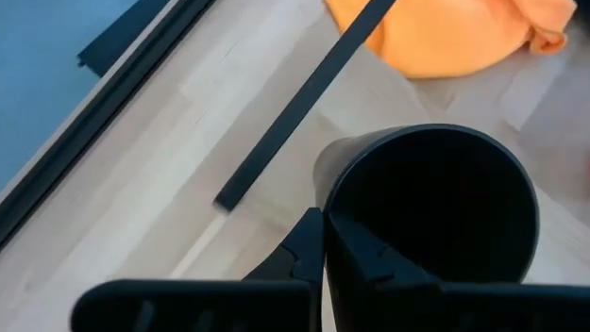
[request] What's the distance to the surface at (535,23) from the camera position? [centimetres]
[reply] Close to 35.0 cm.
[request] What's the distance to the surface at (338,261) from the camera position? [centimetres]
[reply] Close to 8.1 cm.
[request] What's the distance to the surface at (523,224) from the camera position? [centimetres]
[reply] Close to 10.9 cm.
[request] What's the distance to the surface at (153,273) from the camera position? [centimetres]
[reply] Close to 31.7 cm.
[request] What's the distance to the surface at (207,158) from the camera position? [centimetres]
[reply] Close to 33.1 cm.
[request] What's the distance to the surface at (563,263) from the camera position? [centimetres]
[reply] Close to 32.9 cm.
